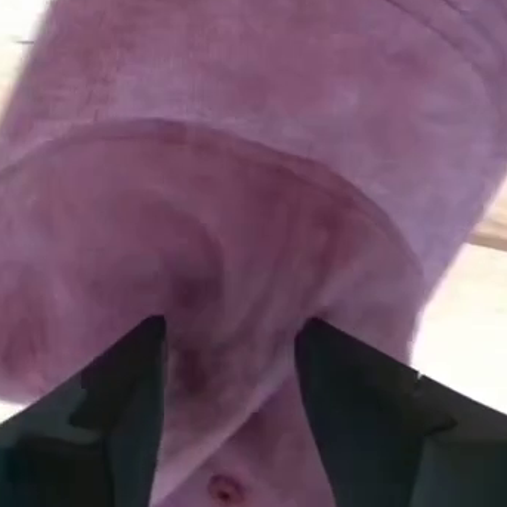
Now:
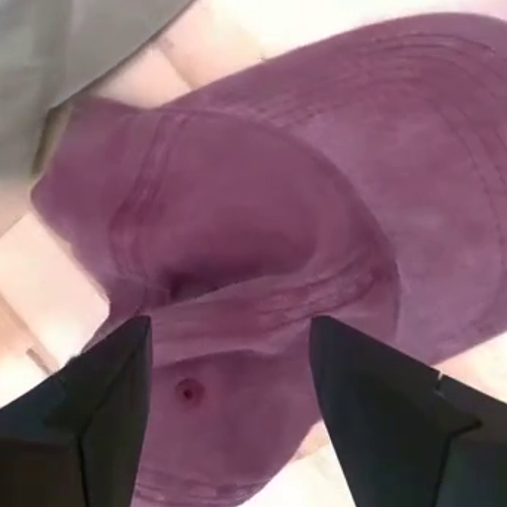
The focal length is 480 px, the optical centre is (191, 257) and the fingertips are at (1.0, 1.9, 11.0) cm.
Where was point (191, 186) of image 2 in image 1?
[48, 280]
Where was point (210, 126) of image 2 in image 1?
[22, 185]
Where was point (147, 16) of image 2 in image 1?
out of view
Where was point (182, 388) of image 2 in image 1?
[216, 488]
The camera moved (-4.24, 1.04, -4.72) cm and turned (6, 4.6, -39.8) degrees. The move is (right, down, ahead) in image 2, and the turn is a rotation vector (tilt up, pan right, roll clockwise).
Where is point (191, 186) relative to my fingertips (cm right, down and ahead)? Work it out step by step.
Same point in image 1: (48, 280)
Lens distortion: small
With the camera's turn undone = (48, 280) rotated by (-6, -4.6, 39.8) degrees = (10, 215)
Parallax in x = 10 - 191 = -181 px
Pixels from centre = 10 - 191 = -181 px
Depth = (focal length × move right - pixels from centre × move ahead) / parallax = (480 × (-4.24) - (-181) × (-4.72)) / (-181) = (-2035.2 - 854.32) / (-181) = -2889.52 / (-181) = 16.0 cm
Right of the camera = (x - centre x) × depth / focal length = (191 - 191) × 16.0 / 480 = 0.0 cm
Down from the camera = (y - centre y) × depth / focal length = (186 - 257) × 16.0 / 480 = -2.4 cm
Offset = (right, down, depth) - fingertips = (0.0, -2.4, 16.0) - (1.0, 1.9, 11.0) = (-1.0, -4.3, 5.0) cm
Between the fingers? no
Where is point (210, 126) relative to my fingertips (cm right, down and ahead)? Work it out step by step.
Same point in image 1: (22, 185)
Lens distortion: small
With the camera's turn undone = (22, 185) rotated by (-6, -4.6, 39.8) degrees = (55, 126)
Parallax in x = 55 - 210 = -155 px
Pixels from centre = 55 - 191 = -136 px
Depth = (focal length × move right - pixels from centre × move ahead) / parallax = (480 × (-4.24) - (-136) × (-4.72)) / (-155) = (-2035.2 - 641.92) / (-155) = -2677.12 / (-155) = 17.3 cm
Right of the camera = (x - centre x) × depth / focal length = (210 - 191) × 17.3 / 480 = 0.7 cm
Down from the camera = (y - centre y) × depth / focal length = (126 - 257) × 17.3 / 480 = -4.7 cm
Offset = (right, down, depth) - fingertips = (0.7, -4.7, 17.3) - (1.0, 1.9, 11.0) = (-0.3, -6.6, 6.3) cm
Between the fingers? no
